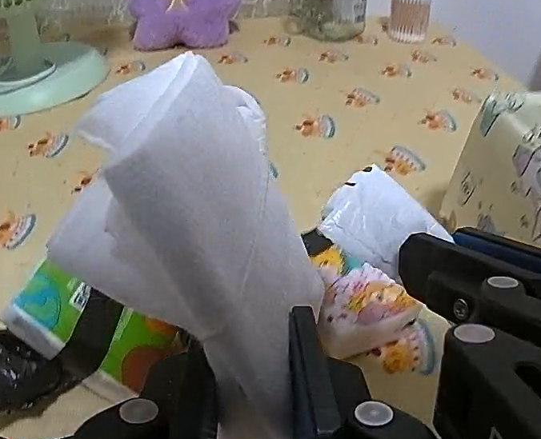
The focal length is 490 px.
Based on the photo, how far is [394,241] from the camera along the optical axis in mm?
155

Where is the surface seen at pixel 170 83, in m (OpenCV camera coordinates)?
(-0.019, -0.025, 0.089)

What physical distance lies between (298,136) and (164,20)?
10.34 inches

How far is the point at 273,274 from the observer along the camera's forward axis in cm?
10.1

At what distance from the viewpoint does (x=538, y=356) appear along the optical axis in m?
0.065

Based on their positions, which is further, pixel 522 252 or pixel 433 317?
pixel 433 317

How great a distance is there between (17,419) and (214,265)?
0.188 m

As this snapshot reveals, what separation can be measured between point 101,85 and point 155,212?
478mm

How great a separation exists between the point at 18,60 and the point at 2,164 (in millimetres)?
168

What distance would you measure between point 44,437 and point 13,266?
4.97 inches

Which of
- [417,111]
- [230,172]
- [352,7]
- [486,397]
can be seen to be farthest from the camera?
[352,7]

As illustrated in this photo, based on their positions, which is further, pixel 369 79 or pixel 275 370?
pixel 369 79

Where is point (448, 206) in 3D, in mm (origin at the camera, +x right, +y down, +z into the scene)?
(111, -7, 294)

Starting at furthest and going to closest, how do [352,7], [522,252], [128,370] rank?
[352,7] > [128,370] > [522,252]

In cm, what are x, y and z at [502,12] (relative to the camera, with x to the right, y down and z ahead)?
(41.1, -35.6, 74.2)

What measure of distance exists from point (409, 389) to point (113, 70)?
0.463 metres

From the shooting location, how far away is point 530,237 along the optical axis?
21.7cm

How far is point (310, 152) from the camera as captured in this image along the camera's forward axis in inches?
15.31

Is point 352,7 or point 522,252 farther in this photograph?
point 352,7

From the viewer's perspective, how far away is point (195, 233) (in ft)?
0.248

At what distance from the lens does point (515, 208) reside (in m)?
0.226

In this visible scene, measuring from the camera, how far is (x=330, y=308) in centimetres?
23.5

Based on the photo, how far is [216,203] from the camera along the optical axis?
0.083 meters
